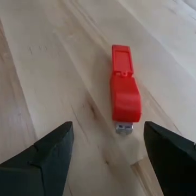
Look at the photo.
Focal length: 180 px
(1) Is the arm lined up on the stapler located at x=124, y=92, give or take 0.009 meters? (yes/no)
Solution: No.
(2) What's the distance from my viewpoint to the stapler located at x=124, y=92? Round it.
Solution: 0.11 meters.
